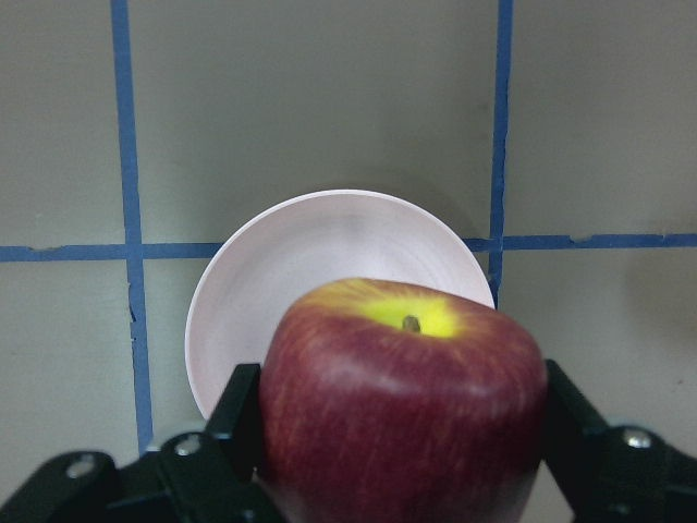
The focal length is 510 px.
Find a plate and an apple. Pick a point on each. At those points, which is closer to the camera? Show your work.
Plate: pixel (316, 239), depth ≈ 32.8 cm
Apple: pixel (403, 391), depth ≈ 10.4 cm
Comparison: 10.4 < 32.8
Answer: apple
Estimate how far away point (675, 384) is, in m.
0.38
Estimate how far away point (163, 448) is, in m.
0.10
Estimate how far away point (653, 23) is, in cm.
34.3
